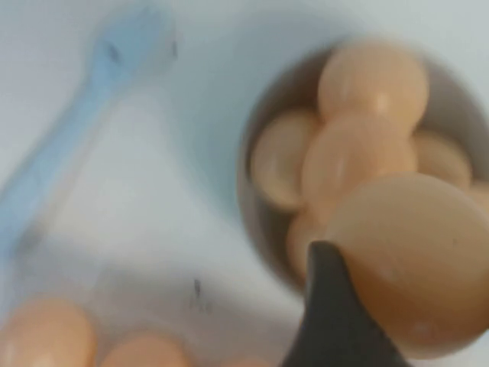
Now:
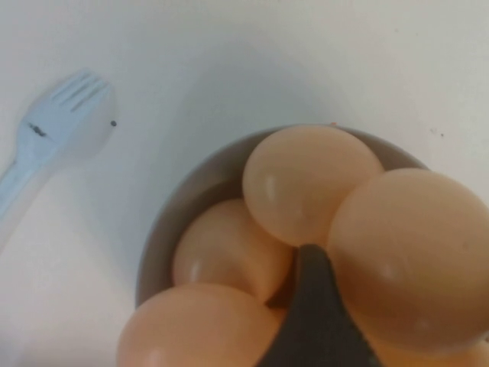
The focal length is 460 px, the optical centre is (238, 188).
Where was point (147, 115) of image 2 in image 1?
[204, 44]
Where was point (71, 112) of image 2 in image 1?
[140, 38]
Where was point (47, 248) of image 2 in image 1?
[121, 157]
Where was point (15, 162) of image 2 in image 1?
[89, 82]
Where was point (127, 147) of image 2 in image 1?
[187, 72]
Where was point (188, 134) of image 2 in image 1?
[241, 62]
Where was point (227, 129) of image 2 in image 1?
[275, 58]
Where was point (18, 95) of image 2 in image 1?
[85, 22]
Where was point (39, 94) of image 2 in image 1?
[105, 22]
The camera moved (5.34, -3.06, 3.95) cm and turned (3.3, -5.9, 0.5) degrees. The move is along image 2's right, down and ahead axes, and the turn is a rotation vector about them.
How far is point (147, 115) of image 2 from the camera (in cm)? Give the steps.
Match in image 1: (204, 44)
Lens distortion: small
Corrected for the turn = (204, 44) rotated by (-3.3, 5.9, -0.5) degrees = (250, 73)
Parallax in x = 250 − 147 = 103 px
Pixels from centre = 250 − 238 = 12 px
Depth = (focal length × move right − pixels from centre × move ahead) / parallax = (460 × 5.34 − 12 × 3.95) / 103 = (2456.4 − 47.4) / 103 = 2409 / 103 = 23.4 cm
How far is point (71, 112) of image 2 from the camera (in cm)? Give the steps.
Match in image 1: (140, 38)
Lens distortion: small
Corrected for the turn = (140, 38) rotated by (-3.3, 5.9, -0.5) degrees = (189, 70)
Parallax in x = 189 − 71 = 118 px
Pixels from centre = 189 − 238 = -49 px
Depth = (focal length × move right − pixels from centre × move ahead) / parallax = (460 × 5.34 − (-49) × 3.95) / 118 = (2456.4 − (-193.55)) / 118 = 2649.95 / 118 = 22.5 cm
